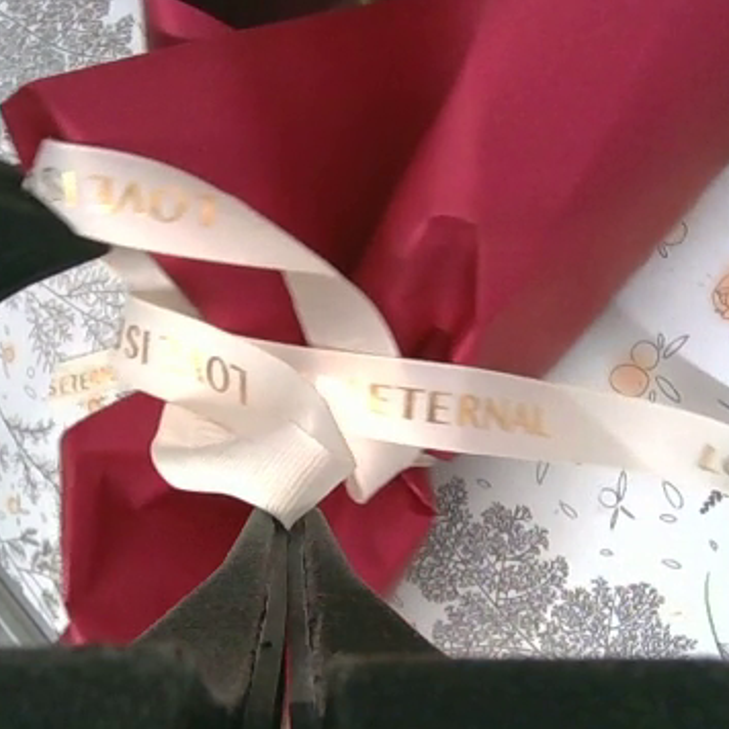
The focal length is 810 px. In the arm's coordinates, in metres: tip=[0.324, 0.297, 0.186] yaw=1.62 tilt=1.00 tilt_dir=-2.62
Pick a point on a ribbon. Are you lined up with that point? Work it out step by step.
Ribbon: pixel (461, 416)
Going straight down, the gripper lands at: (570, 465)
Error right in the image ≈ -0.009 m
Error up in the image ≈ 0.018 m
Image right, in the arm's axes = (cos(yaw), sin(yaw)) = (cos(1.62), sin(1.62)) = (-0.049, 0.999)
Image up, in the arm's axes = (-sin(yaw), cos(yaw)) = (-0.999, -0.049)
Move = error right * image right + error up * image up = -0.009 * (-0.049, 0.999) + 0.018 * (-0.999, -0.049) = (-0.018, -0.010) m
Goal = tip + move = (0.324, 0.297) + (-0.018, -0.010) = (0.306, 0.287) m
Length of the move = sqrt((-0.018)^2 + (-0.010)^2) = 0.021 m
Lined up (within 0.02 m)? 0.021 >= 0.02, so no
